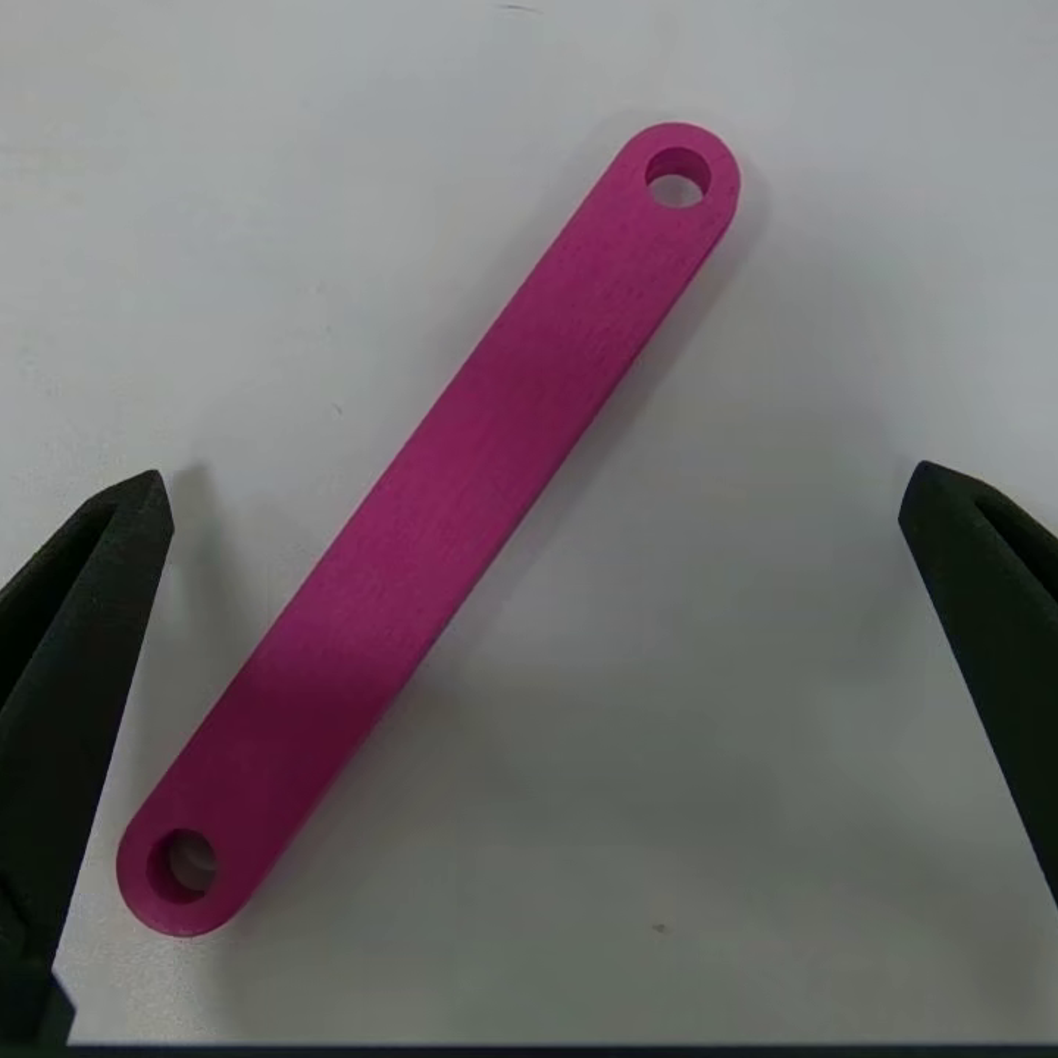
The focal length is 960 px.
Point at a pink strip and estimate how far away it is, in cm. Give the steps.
Location: (334, 659)
Edges: (145, 921), (714, 136)
Apparent size = √((714 - 145)² + (921 - 136)²) = 970 px
True size ≈ 12.8 cm
Depth = focal length × true size / apparent size = 960 × 12.8 / 970 = 12.7 cm
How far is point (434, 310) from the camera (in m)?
0.139
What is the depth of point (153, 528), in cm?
12.1
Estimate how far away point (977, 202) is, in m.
0.138
